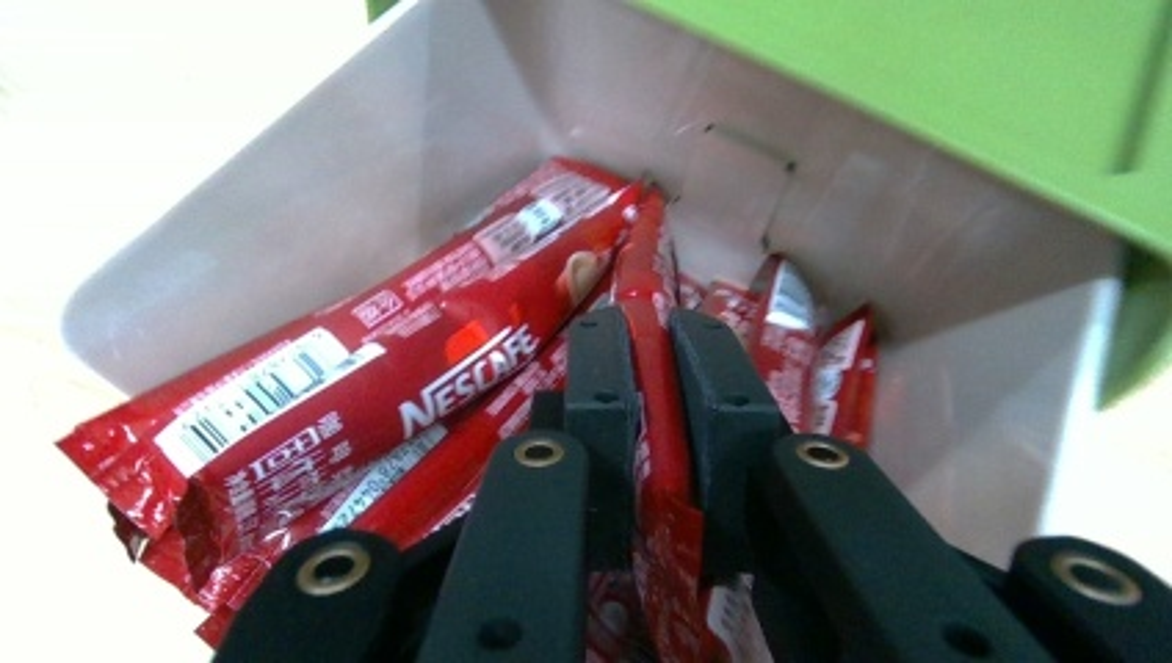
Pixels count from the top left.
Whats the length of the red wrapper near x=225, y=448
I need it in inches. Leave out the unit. 4.8
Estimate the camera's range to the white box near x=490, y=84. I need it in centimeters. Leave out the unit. 15.3
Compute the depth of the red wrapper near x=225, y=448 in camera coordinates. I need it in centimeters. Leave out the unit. 10.0
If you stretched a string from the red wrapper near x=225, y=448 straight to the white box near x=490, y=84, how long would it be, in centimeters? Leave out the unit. 10.5
